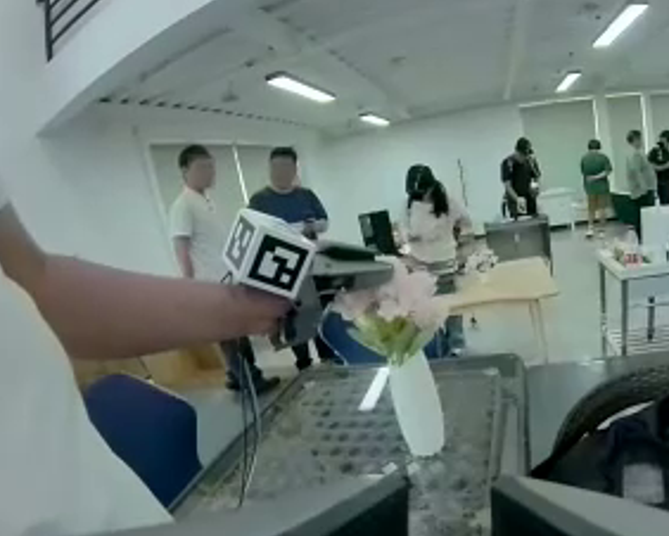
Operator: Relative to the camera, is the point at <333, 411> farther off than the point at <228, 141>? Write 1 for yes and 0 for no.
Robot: 0
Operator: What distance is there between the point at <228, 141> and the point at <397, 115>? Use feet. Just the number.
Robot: 8.5
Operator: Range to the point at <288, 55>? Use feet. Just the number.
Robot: 10.7
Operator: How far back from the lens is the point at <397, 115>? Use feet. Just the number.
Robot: 18.4
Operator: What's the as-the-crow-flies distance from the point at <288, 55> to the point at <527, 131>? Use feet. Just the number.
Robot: 12.8
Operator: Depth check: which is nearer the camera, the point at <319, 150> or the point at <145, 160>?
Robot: point at <145, 160>
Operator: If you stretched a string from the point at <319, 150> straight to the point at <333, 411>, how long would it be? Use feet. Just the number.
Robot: 20.6
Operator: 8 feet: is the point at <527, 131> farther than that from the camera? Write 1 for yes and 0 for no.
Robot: 1
